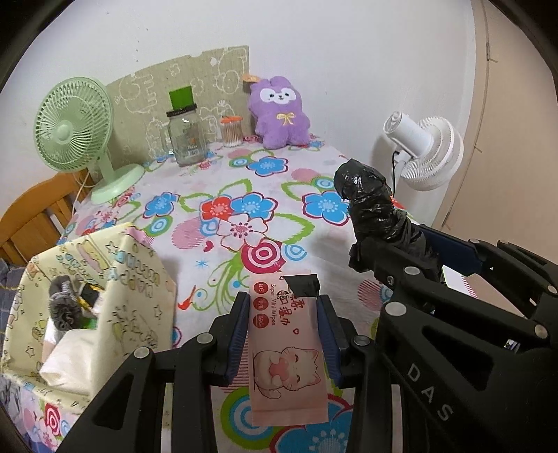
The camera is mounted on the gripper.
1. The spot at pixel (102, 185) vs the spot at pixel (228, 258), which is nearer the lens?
The spot at pixel (228, 258)
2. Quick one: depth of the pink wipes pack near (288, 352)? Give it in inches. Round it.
About 4 in
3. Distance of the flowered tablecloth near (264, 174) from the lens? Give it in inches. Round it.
About 15 in
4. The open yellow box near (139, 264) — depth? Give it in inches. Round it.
About 6 in
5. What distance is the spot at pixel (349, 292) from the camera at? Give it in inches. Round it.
About 8 in
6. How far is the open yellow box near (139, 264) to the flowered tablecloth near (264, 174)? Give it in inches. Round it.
About 11 in
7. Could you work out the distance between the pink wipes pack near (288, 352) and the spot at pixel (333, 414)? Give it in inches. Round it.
About 4 in
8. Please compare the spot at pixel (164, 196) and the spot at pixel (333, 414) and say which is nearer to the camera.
The spot at pixel (333, 414)
